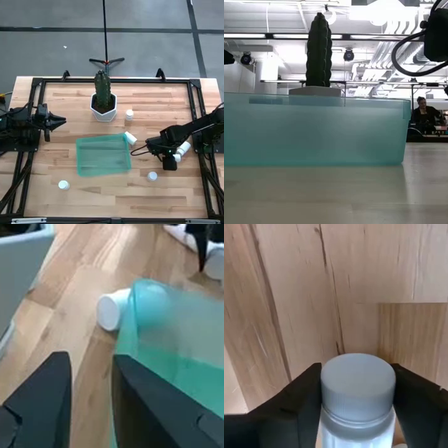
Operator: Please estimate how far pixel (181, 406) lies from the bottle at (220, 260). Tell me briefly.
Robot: About 22 inches.
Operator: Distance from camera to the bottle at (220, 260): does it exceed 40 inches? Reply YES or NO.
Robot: NO
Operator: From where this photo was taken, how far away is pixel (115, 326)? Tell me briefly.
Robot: About 17 inches from the camera.
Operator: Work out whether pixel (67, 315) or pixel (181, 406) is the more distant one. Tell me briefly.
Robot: Pixel (67, 315) is further away.
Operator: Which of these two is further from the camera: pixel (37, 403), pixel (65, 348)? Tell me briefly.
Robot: I think pixel (65, 348).
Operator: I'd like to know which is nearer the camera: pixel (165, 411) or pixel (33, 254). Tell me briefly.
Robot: Pixel (165, 411), by the look of it.
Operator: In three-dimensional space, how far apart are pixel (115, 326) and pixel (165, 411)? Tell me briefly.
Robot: Just about 14 inches.
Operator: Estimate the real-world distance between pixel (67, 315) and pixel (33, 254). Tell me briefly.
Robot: Roughly 7 inches.
